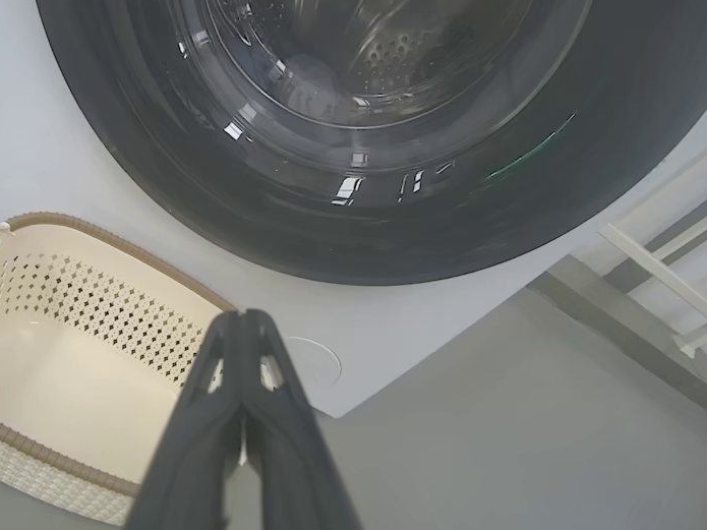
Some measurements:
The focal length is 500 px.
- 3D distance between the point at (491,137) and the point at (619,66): 8.9 centimeters
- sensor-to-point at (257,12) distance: 38.0 centimeters
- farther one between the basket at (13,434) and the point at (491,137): The point at (491,137)
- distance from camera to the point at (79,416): 46.3 centimeters
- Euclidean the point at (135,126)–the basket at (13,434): 23.5 centimeters
